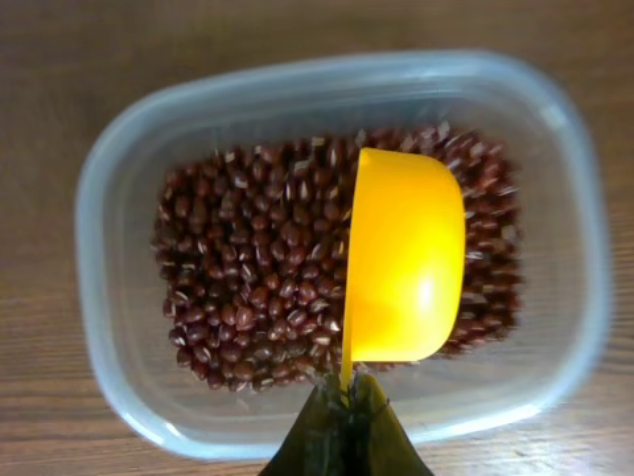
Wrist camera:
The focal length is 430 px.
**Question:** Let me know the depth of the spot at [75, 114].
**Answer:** approx. 220 mm

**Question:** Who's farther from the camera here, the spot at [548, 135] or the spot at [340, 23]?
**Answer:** the spot at [340, 23]

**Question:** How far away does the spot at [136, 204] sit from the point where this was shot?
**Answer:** approx. 149 mm

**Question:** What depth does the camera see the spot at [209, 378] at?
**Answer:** approx. 156 mm

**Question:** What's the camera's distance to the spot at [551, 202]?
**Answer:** approx. 180 mm

